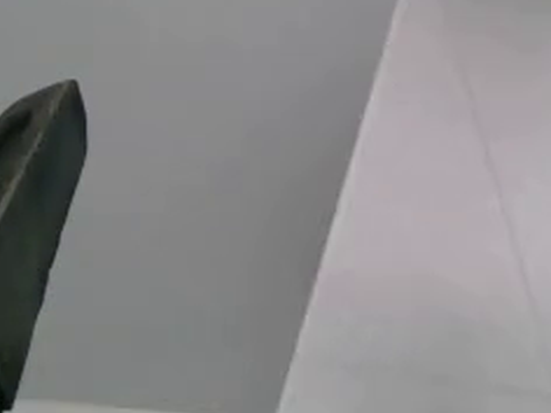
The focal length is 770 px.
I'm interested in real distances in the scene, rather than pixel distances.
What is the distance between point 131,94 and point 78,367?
266 mm

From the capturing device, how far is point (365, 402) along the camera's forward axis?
818 mm

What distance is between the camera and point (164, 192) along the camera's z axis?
0.556 metres

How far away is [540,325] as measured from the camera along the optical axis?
0.971m

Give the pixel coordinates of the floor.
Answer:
[507, 246]

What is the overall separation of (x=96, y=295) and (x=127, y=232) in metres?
0.067

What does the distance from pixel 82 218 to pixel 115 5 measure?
0.168 metres

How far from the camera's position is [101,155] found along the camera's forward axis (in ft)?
1.742

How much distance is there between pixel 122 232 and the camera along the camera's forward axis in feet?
1.887

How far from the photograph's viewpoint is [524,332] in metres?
0.958

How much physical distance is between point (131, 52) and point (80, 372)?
0.302 metres

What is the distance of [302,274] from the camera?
24.33 inches

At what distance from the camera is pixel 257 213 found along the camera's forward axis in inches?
22.70

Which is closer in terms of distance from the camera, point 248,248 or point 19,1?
point 19,1

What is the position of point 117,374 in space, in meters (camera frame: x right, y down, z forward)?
(-0.133, 0.140, 0.670)

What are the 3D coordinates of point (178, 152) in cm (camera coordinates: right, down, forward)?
(-6.7, -3.9, 53.6)
